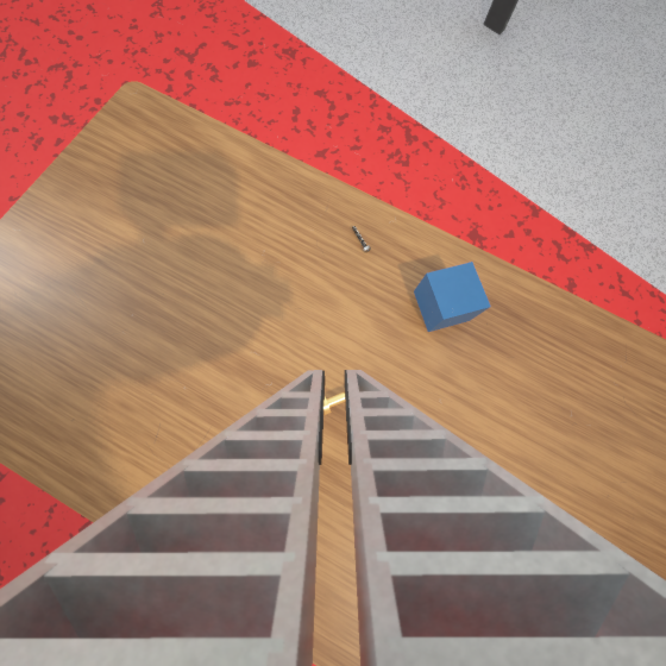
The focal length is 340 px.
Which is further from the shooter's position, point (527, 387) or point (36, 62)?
point (36, 62)

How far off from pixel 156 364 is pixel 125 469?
64 mm

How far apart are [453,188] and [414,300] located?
0.318 ft

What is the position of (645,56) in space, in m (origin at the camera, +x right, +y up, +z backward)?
(1.293, 1.146, -1.420)

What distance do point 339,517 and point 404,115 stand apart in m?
0.30

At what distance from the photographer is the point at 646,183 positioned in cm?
126.4

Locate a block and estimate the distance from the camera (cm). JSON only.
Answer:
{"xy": [451, 296], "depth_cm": 20.5}

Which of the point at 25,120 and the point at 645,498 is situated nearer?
the point at 645,498

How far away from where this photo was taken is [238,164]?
25.9 cm

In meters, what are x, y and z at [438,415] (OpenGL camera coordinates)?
(0.067, -0.052, -0.217)

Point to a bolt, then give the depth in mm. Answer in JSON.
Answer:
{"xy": [360, 239], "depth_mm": 242}

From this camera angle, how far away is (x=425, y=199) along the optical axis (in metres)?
0.26

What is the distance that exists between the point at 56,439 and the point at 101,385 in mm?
39

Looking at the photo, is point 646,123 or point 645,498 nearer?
point 645,498

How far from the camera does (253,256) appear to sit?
0.24m

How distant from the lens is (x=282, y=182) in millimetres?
256

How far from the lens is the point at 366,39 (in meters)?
1.40

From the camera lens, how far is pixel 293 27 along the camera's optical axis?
1398 millimetres

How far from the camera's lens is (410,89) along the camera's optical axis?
4.390ft
